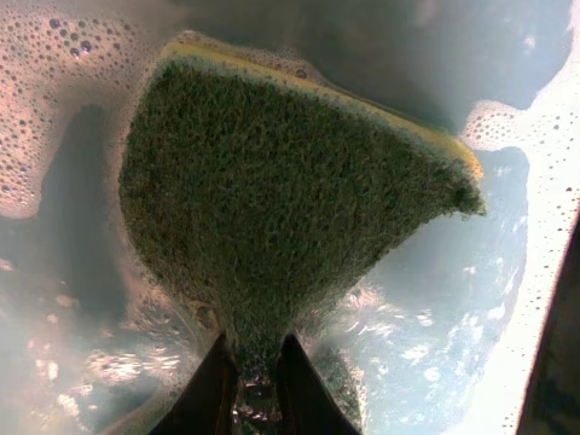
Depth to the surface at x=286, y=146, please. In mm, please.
82

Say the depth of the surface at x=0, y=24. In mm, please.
73

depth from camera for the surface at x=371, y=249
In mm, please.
90

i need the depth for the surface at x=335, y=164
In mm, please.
83

